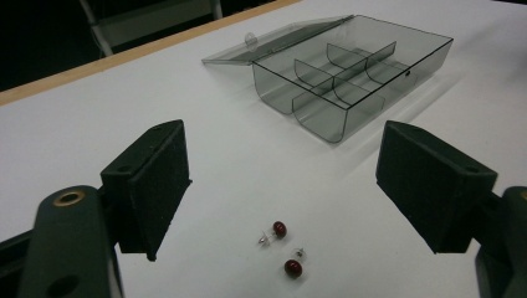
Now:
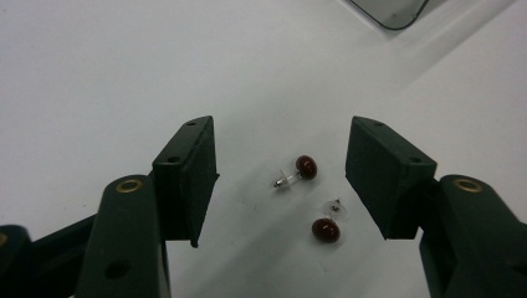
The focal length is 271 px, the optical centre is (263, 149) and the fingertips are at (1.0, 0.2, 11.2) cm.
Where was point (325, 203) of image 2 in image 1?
[292, 250]
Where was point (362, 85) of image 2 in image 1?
[316, 177]
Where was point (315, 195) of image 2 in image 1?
[287, 248]
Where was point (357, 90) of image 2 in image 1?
[313, 180]
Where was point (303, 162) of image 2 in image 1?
[276, 225]
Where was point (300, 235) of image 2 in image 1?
[276, 275]
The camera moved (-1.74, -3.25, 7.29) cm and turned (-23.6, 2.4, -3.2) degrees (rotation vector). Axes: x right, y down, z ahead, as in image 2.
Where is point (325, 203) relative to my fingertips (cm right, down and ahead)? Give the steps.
In image 1: (292, 250)
Lens distortion: small
With the camera's turn undone = (292, 250) rotated by (23.6, -2.4, 3.2) degrees = (277, 135)
Parallax in y = 135 - 203 = -68 px
Pixels from centre = 135 - 149 = -14 px
Depth = (focal length × move down - pixels from centre × move ahead) / parallax = (271 × (-3.25) - (-14) × 7.29) / (-68) = (-880.75 - (-102.06)) / (-68) = -778.69 / (-68) = 11.5 cm
Right of the camera = (x - centre x) × depth / focal length = (325 - 263) × 11.5 / 271 = 2.6 cm
Down from the camera = (y - centre y) × depth / focal length = (203 - 149) × 11.5 / 271 = 2.3 cm
From the fingertips = (right, down, depth) - fingertips = (2.6, 2.3, 11.5) - (1.0, 0.2, 11.2) = (1.6, 2.1, 0.3) cm
If I closed now, would that point be between the fingertips? no
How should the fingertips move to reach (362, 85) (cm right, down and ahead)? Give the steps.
In image 1: (316, 177)
Lens distortion: small
With the camera's turn undone = (316, 177) rotated by (23.6, -2.4, 3.2) degrees = (308, 66)
Parallax in x = 308 - 362 = -54 px
Pixels from centre = 308 - 263 = 45 px
Depth = (focal length × move right - pixels from centre × move ahead) / parallax = (271 × (-1.74) - 45 × 7.29) / (-54) = (-471.54 - 328.05) / (-54) = -799.59 / (-54) = 14.8 cm
Right of the camera = (x - centre x) × depth / focal length = (362 - 263) × 14.8 / 271 = 5.4 cm
Down from the camera = (y - centre y) × depth / focal length = (85 - 149) × 14.8 / 271 = -3.5 cm
From the fingertips = (right, down, depth) - fingertips = (5.4, -3.5, 14.8) - (1.0, 0.2, 11.2) = (4.4, -3.7, 3.6) cm
If I closed now, would that point be between the fingertips? no
